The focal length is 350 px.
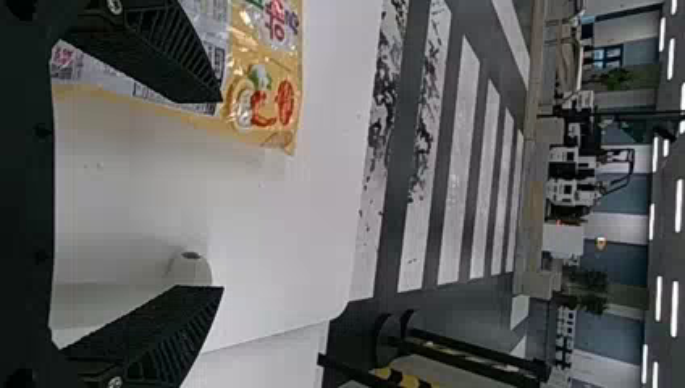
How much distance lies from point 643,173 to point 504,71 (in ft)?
33.668

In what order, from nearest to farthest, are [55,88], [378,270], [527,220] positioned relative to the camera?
[55,88], [378,270], [527,220]

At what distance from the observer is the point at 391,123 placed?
2182 mm

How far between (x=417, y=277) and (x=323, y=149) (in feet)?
7.524

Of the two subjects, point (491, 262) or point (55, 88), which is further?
point (491, 262)

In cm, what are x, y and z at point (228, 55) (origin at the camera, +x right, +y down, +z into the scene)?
(-10.2, -11.6, 29.7)

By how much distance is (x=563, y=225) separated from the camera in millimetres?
7438

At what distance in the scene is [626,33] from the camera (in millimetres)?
11497

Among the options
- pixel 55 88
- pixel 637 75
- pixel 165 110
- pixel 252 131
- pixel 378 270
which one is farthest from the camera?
pixel 637 75

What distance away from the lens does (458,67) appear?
10.108 ft

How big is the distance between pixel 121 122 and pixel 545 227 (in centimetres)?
851.7

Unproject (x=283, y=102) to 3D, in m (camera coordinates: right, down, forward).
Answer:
(-0.066, -0.093, 0.362)

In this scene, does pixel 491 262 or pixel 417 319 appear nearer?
pixel 417 319

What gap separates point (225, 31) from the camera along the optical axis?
29.4cm

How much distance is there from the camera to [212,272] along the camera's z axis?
1.196 ft

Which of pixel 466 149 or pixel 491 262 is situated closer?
pixel 466 149

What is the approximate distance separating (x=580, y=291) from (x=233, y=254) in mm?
14339

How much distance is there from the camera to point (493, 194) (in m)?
4.331

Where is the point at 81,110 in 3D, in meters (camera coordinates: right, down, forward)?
(-0.203, -0.062, 0.264)

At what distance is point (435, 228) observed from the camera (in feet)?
9.325

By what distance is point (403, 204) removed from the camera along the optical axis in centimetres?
236.9

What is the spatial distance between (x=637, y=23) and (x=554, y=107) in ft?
28.641

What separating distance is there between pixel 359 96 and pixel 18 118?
50.0cm
